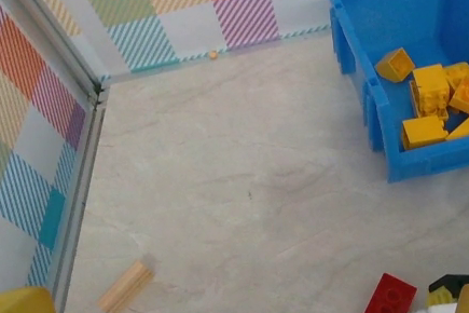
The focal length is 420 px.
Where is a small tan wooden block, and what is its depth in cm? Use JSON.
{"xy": [124, 286], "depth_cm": 44.7}
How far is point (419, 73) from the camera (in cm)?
48.3
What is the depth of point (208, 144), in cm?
57.2
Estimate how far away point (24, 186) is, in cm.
55.2
